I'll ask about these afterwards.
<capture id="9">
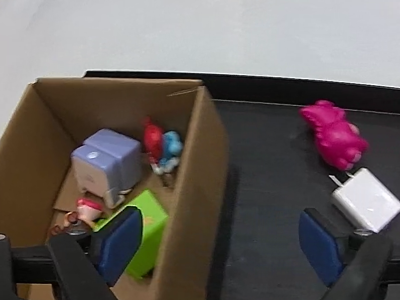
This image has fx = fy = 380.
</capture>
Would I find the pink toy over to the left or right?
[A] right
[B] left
A
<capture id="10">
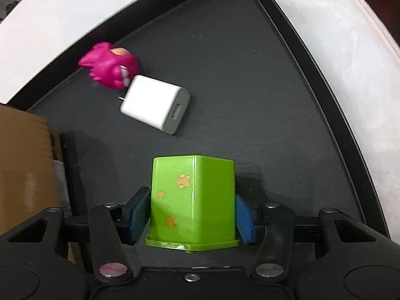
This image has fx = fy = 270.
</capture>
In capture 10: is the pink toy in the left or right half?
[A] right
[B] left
B
